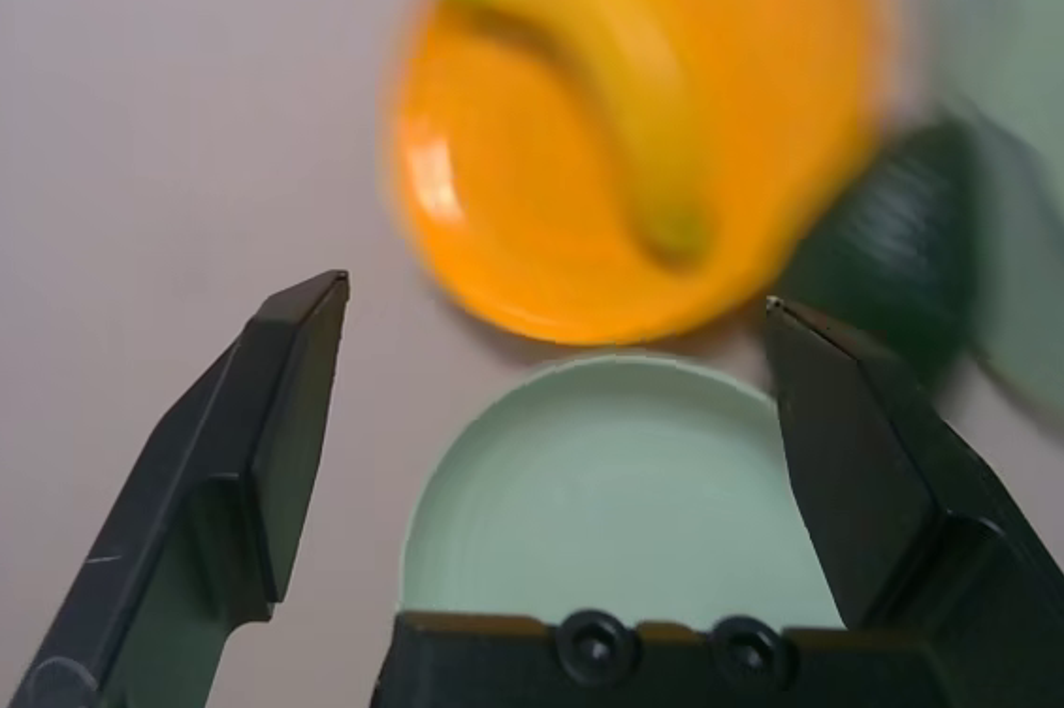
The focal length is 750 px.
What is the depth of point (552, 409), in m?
0.269
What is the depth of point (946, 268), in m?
0.215
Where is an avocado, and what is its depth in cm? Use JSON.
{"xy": [891, 249], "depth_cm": 22.1}
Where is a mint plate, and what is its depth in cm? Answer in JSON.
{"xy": [611, 477], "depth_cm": 26.3}
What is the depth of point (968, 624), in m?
0.078
